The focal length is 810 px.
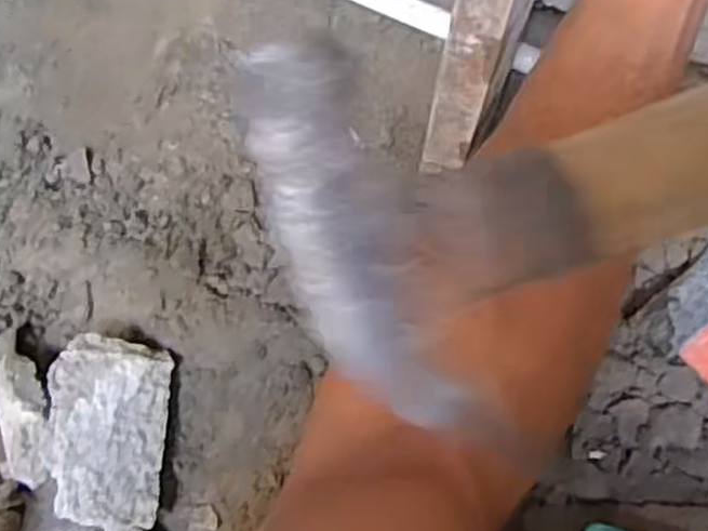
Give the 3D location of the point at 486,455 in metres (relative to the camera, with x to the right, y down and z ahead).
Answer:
(0.049, 0.070, 0.301)

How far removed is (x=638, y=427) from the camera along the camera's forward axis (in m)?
0.675

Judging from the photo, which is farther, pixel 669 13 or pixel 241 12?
pixel 241 12

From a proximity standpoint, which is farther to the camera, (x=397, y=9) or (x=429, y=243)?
(x=397, y=9)

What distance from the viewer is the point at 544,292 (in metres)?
0.312

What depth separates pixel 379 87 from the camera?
77.1 centimetres

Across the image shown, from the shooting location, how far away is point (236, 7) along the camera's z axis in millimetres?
799

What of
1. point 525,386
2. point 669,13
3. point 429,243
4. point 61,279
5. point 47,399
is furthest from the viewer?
point 61,279

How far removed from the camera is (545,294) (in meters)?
0.312

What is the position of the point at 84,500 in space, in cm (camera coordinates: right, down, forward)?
(-20.5, 17.9, 61.4)

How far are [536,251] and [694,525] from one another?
0.555 metres

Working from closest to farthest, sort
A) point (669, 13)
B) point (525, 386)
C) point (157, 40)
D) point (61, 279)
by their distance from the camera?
1. point (525, 386)
2. point (669, 13)
3. point (61, 279)
4. point (157, 40)

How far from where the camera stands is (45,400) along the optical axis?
2.048 feet

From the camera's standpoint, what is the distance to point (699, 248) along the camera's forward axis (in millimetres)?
712

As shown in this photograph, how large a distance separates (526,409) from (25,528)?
1.823ft

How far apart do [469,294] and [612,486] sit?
0.554 meters

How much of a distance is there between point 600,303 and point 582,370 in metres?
0.027

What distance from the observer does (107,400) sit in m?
0.639

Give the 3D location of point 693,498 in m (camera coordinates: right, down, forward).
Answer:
(0.271, 0.185, 0.653)

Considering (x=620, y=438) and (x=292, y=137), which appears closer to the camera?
(x=292, y=137)

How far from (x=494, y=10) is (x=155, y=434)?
413 millimetres

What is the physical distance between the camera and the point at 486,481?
0.983ft

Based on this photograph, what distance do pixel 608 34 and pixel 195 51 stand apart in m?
0.569
